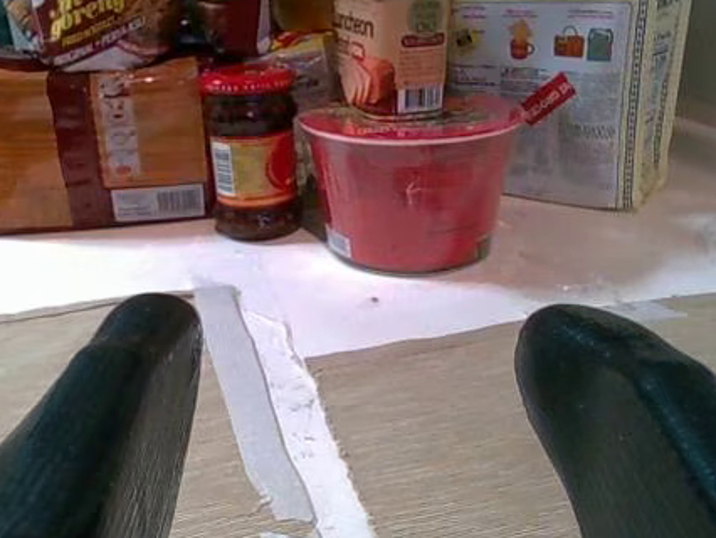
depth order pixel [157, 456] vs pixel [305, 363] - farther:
pixel [305, 363]
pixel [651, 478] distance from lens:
72 millimeters
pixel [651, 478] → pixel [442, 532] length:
168 millimeters
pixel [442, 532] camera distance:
226 millimeters
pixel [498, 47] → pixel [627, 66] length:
86 millimeters
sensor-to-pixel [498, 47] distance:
470 millimeters
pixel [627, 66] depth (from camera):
433 millimeters
